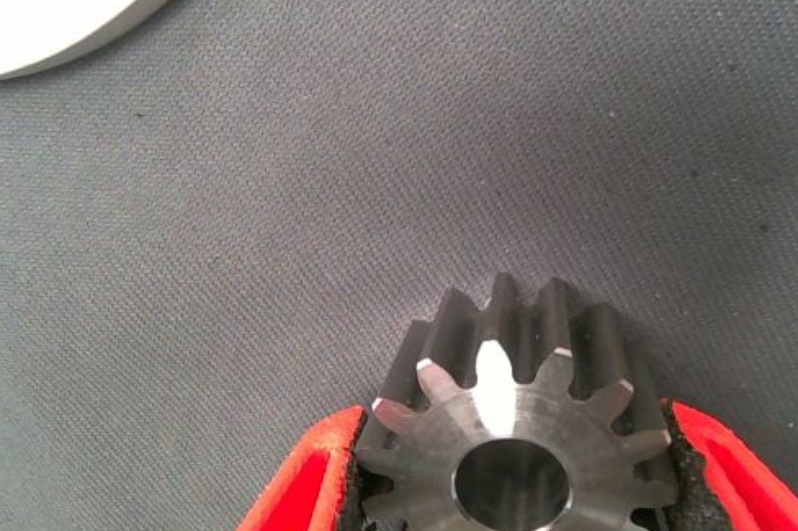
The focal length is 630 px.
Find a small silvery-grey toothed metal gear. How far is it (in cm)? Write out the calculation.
Location: (529, 471)
Opposite edges: (393, 486), (657, 398)
Span in the image = sqrt((657 - 393)^2 + (486 - 398)^2) = 278 px
Actual span ≈ 3.6 cm
Distance = focal length * actual span / span in the image = 630 * 3.6 / 278 = 8.2 cm
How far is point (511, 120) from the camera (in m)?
0.089
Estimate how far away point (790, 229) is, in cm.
8.9
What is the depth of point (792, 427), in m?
0.099
